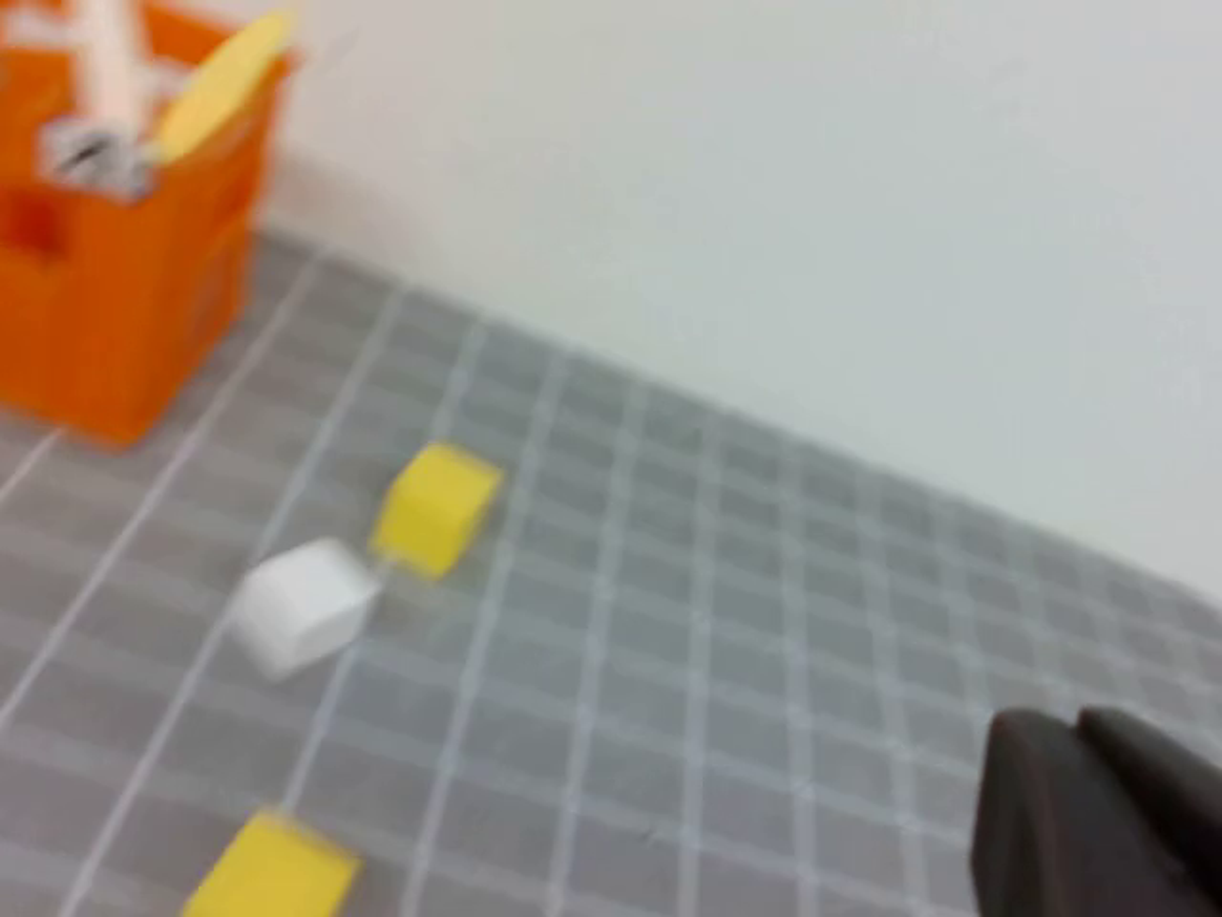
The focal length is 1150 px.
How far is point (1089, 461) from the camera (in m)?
0.73
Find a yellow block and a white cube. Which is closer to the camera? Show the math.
Yellow block: pixel (277, 870), depth ≈ 36.4 cm
White cube: pixel (302, 602), depth ≈ 45.9 cm
Compare the depths: 36.4 < 45.9
Answer: yellow block
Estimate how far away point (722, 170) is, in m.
0.65
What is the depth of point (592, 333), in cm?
72.1
